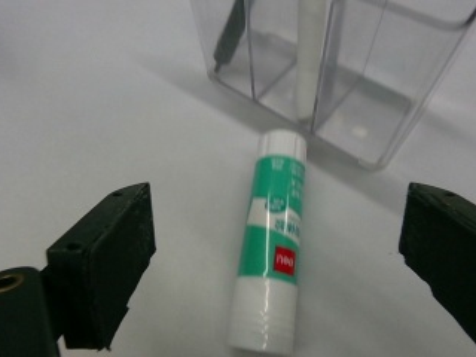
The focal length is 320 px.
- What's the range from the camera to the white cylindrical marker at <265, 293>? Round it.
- 12 centimeters.
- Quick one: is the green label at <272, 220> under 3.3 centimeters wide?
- Yes.
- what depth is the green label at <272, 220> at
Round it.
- 14 centimeters.
